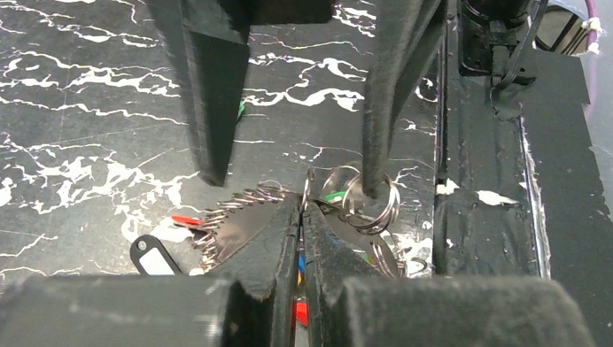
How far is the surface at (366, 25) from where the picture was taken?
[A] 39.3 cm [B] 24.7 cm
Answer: A
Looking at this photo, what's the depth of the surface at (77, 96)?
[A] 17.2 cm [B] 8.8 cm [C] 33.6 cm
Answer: C
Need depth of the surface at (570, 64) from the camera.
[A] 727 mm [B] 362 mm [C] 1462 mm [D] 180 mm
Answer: B
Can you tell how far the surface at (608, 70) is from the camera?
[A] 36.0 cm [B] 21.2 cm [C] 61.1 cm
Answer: A
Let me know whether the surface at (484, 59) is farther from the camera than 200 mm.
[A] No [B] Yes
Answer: B
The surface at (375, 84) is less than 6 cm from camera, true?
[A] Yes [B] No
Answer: B
